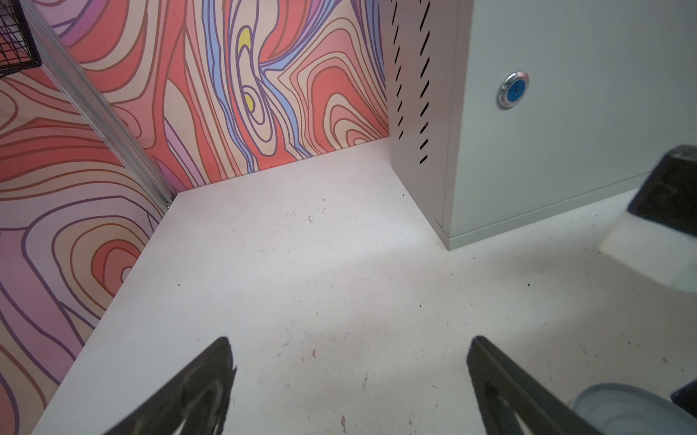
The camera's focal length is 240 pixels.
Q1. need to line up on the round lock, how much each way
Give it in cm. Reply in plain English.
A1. Move the gripper 13.5 cm to the right and 8.5 cm up.

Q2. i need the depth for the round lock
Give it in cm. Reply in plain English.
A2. 19.7 cm or so.

